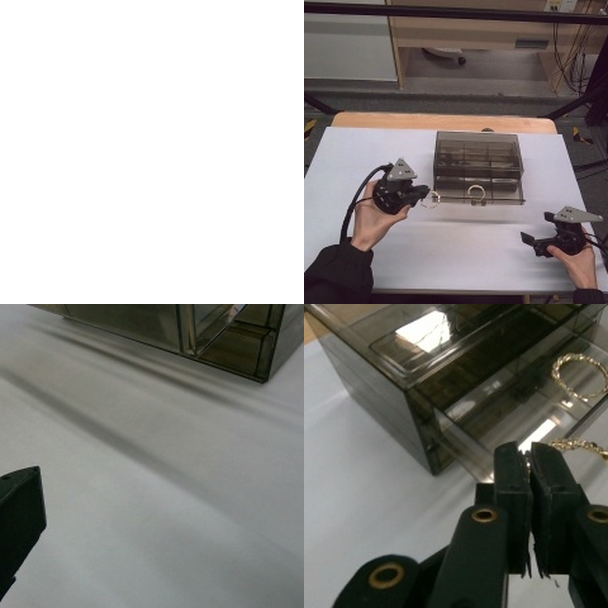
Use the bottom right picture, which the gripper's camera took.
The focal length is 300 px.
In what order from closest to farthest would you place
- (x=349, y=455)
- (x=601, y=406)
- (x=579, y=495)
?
(x=579, y=495)
(x=601, y=406)
(x=349, y=455)

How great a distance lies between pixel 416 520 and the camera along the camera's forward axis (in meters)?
0.24

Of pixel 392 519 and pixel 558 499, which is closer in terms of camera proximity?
pixel 558 499

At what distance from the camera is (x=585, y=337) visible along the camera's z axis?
30.7cm

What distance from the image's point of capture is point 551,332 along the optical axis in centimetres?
23.2

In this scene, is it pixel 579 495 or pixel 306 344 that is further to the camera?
pixel 306 344

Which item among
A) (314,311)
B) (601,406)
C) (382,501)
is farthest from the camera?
(382,501)

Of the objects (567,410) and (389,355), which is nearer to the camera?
(389,355)

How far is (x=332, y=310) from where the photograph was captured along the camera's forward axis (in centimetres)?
22.6

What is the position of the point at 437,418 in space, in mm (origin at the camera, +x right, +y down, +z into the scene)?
(-11, -23, 189)

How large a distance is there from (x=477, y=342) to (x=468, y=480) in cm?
11.4

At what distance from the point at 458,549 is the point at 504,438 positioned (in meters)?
0.22

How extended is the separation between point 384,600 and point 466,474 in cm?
20.6

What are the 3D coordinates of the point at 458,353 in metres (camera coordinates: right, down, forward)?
(0.002, -0.064, 0.188)

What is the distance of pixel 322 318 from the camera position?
0.21 metres

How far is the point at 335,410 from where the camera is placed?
1.015ft

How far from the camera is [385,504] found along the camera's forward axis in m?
0.25

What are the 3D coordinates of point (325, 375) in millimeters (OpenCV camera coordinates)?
(-136, -85, 336)

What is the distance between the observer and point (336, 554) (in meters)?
0.24

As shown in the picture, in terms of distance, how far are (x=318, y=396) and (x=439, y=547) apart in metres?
0.20

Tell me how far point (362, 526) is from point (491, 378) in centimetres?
15.1

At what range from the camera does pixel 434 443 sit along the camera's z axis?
22.6 cm

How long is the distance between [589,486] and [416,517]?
144 mm
